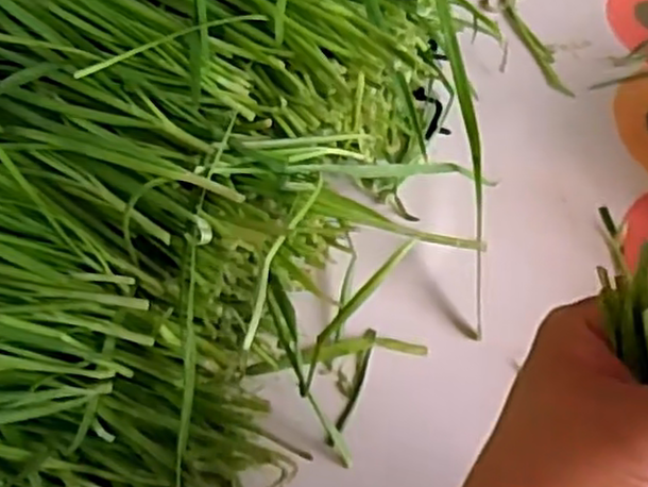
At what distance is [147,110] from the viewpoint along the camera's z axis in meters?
0.306

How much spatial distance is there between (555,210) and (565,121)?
6.7 cm

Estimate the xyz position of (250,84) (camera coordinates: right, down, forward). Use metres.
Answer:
(-0.034, -0.073, 0.330)

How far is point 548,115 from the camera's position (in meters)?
0.457

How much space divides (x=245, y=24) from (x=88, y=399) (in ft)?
0.588

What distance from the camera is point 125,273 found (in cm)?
29.7

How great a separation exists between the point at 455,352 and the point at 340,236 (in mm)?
77

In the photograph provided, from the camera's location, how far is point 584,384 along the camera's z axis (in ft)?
0.757

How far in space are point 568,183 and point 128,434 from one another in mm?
275

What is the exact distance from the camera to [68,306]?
29.0cm

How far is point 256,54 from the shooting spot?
0.325m

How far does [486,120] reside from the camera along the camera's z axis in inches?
17.61

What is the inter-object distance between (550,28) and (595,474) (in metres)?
0.348

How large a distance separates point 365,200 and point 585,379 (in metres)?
0.192

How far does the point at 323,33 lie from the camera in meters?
0.332

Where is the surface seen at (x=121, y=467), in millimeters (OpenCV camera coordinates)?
(-85, 91, 309)

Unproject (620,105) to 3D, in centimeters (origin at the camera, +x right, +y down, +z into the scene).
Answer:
(17.5, -8.5, 46.7)

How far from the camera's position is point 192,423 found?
0.294 metres
